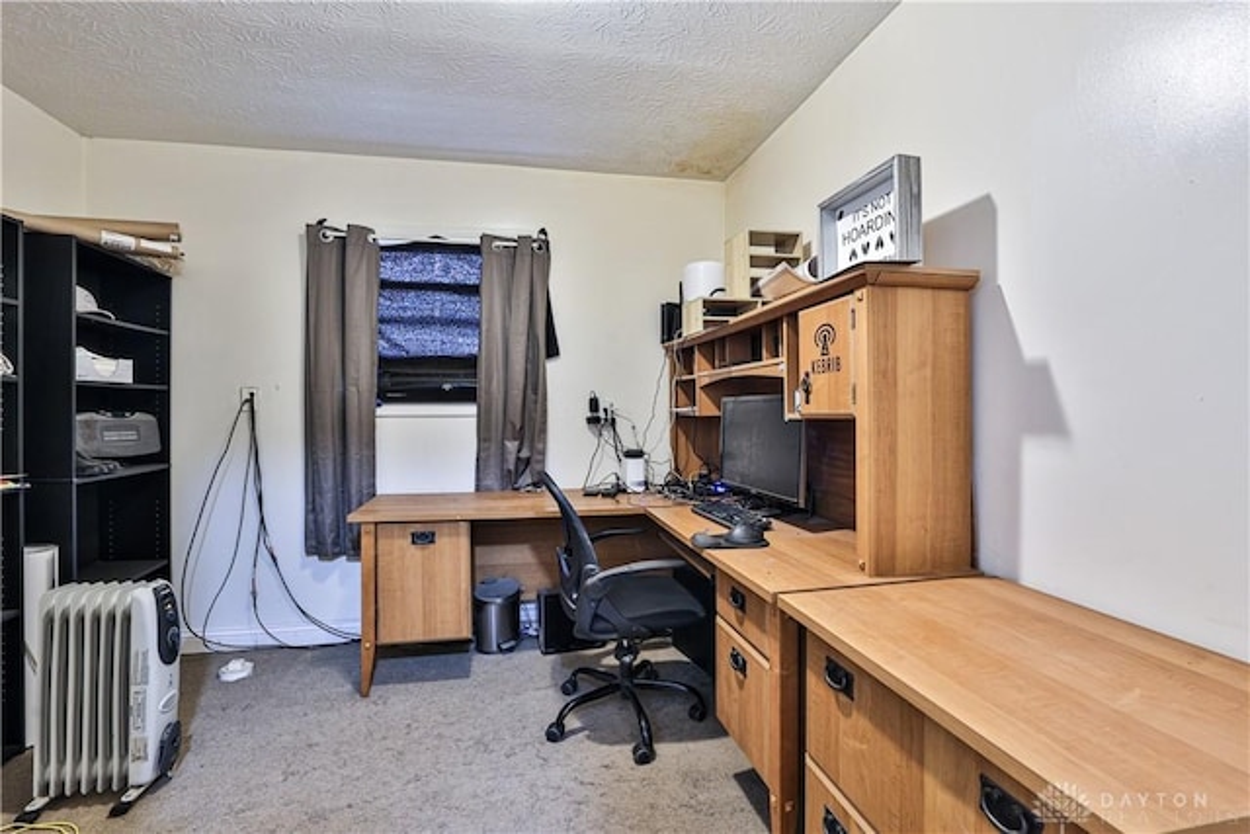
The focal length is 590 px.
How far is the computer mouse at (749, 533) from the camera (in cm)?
187.0
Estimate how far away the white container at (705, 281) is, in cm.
295.3
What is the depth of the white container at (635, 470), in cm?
323.2
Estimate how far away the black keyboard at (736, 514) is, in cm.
227.5
